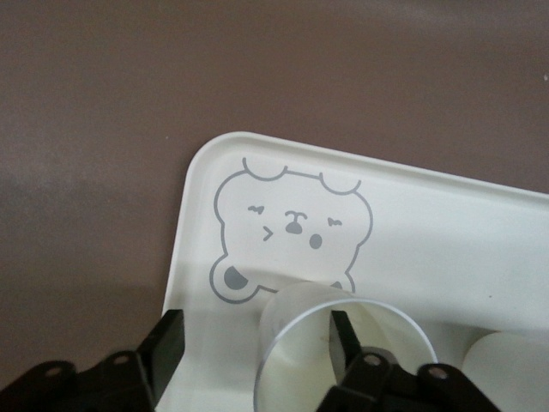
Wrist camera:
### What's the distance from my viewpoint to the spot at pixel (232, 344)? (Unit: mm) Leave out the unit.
204

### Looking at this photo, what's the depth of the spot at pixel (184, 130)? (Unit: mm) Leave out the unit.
205

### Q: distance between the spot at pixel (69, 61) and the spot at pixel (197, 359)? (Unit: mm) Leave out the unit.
194

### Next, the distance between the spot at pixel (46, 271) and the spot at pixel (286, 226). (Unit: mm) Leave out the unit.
144

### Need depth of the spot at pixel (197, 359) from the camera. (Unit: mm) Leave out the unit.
200

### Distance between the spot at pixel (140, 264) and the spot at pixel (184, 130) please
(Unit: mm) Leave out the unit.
86

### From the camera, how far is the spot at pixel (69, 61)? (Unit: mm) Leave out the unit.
197

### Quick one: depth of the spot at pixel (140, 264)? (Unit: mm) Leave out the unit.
200

